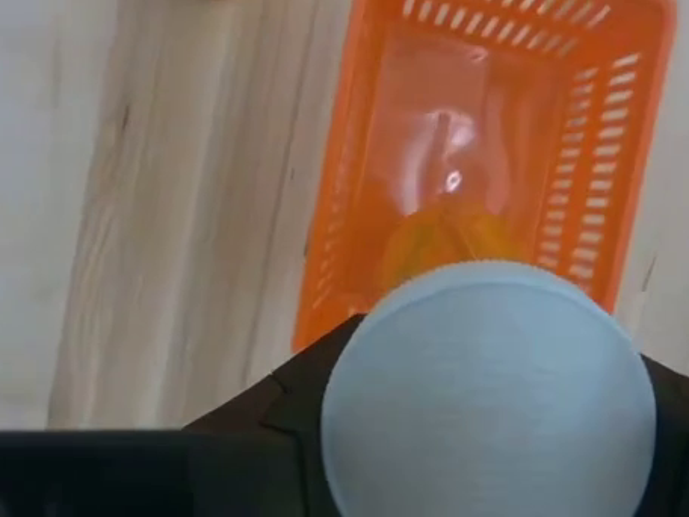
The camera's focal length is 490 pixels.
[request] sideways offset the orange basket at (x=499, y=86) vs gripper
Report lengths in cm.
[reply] 2.7 centimetres to the right.
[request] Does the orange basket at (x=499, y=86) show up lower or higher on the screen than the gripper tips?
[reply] The orange basket at (x=499, y=86) is higher in the picture.
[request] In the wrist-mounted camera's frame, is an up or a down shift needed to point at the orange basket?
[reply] Up.
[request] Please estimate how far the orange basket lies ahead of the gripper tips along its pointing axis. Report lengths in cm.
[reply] Around 13.2 centimetres forward.
